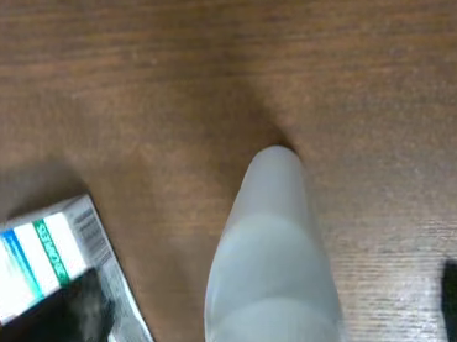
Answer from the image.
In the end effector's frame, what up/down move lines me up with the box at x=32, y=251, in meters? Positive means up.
-0.039
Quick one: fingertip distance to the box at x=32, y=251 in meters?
0.117
